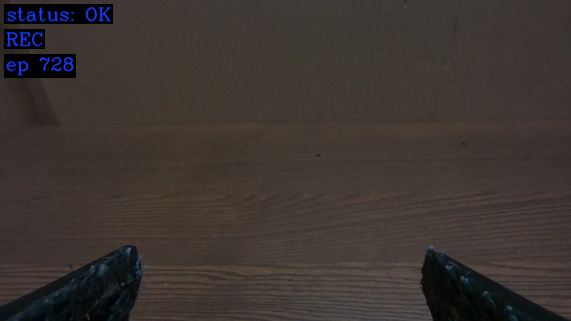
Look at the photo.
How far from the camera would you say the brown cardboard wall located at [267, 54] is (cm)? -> 56 cm
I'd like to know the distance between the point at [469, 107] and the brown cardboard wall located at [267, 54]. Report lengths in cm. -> 44 cm
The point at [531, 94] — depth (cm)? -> 59 cm
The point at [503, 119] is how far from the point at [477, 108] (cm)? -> 7 cm
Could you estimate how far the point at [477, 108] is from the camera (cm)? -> 61 cm
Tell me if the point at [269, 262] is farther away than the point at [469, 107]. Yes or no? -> no
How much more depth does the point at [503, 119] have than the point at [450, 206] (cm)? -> 24 cm
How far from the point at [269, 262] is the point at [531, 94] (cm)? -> 65 cm
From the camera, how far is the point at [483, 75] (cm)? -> 58 cm
